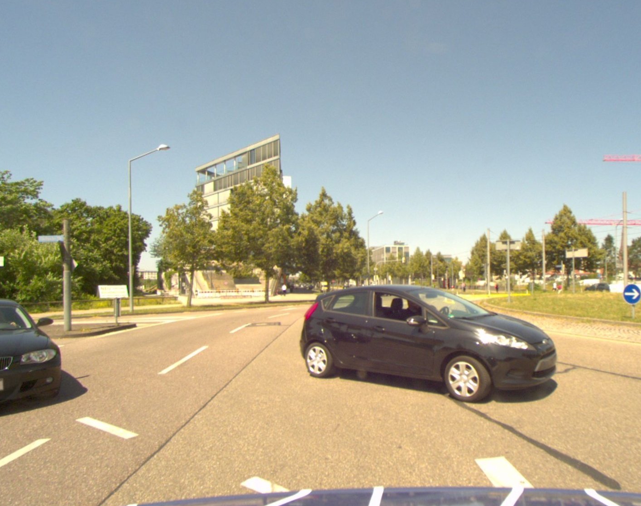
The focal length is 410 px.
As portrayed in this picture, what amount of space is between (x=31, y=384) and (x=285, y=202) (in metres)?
33.4

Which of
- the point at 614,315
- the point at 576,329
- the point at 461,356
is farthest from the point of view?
the point at 614,315

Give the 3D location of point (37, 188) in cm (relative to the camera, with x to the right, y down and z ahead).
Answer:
(-3557, -797, 5990)

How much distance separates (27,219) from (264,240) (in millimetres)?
29758

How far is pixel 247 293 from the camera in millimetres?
63561

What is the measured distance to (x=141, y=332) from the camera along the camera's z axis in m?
15.7

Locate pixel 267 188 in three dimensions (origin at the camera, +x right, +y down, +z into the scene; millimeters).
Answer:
(-4331, -5787, 38827)

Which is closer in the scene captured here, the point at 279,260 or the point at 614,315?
the point at 614,315

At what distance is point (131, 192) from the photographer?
28001mm

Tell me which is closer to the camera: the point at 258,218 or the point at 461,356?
the point at 461,356

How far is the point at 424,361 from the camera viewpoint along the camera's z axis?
5.32m

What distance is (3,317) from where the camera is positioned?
7.11 metres

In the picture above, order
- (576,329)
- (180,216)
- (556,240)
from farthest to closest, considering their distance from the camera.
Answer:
(556,240)
(180,216)
(576,329)

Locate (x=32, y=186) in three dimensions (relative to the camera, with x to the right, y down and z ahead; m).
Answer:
(-35.29, -8.06, 58.57)

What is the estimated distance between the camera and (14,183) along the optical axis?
5784cm

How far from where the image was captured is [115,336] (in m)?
15.0

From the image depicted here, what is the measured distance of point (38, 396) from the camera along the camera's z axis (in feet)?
18.7

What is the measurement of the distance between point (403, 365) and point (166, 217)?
29050 mm

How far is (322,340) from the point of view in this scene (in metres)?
6.26

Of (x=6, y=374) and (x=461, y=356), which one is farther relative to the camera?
(x=6, y=374)

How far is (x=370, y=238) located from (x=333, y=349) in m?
44.9

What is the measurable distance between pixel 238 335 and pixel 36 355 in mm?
7669

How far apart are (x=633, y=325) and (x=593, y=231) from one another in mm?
65525
